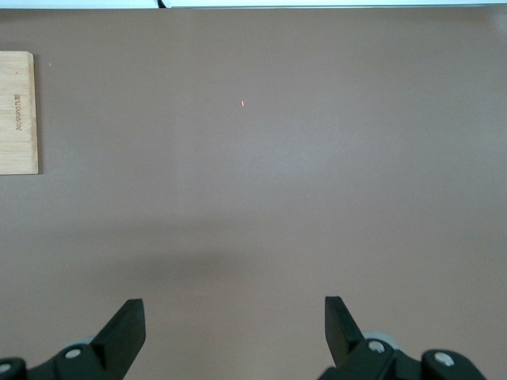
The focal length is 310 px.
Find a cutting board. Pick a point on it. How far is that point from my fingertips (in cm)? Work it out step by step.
Where the fingertips would meet: at (235, 302), depth ~ 16.4 cm
Cutting board: at (20, 111), depth ~ 58.8 cm
Ahead = object depth - fingertip depth = 58.8 - 16.4 = 42.4 cm
Right of the fingertips ~ -44.5 cm
Down from the fingertips ~ -21.5 cm
Total distance = sqrt(ahead**2 + right**2 + down**2) = sqrt(42.4**2 + (-44.5)**2 + (-21.5)**2) = 65.1 cm
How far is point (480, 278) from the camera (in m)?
0.653
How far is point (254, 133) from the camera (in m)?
0.627
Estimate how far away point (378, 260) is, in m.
0.644
